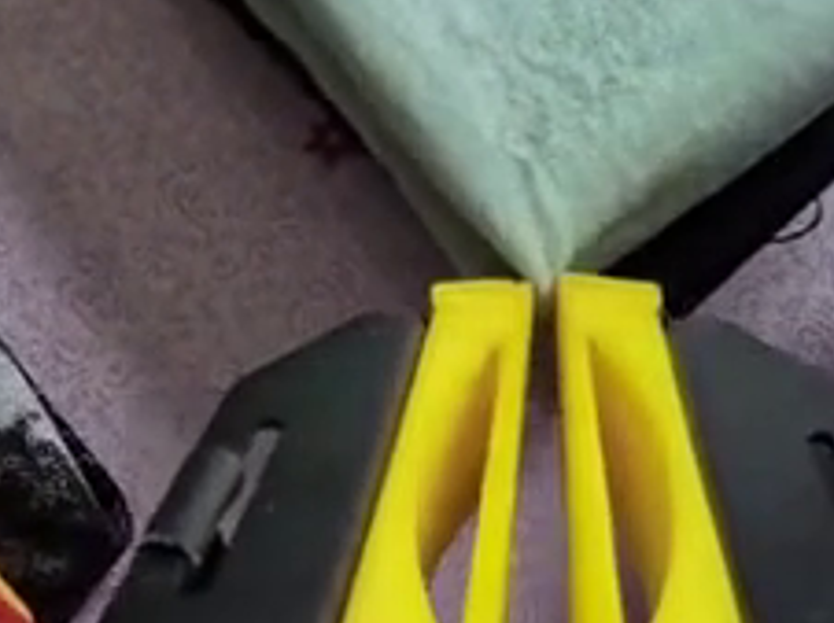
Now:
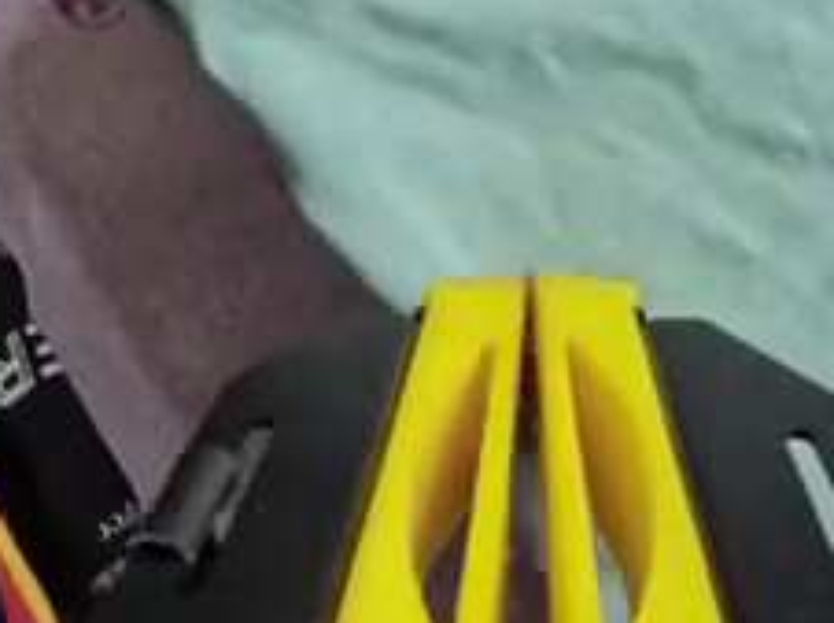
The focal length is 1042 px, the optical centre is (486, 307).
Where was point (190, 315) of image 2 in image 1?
out of view
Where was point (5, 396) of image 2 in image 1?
out of view
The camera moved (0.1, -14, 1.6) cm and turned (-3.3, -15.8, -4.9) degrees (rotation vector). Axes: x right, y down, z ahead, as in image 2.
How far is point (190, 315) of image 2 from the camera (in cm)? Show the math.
Same point in image 1: out of view, so can't triangulate
Depth ≈ 29.8 cm
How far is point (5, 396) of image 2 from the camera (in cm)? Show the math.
Same point in image 1: out of view, so can't triangulate
Depth ≈ 28.1 cm
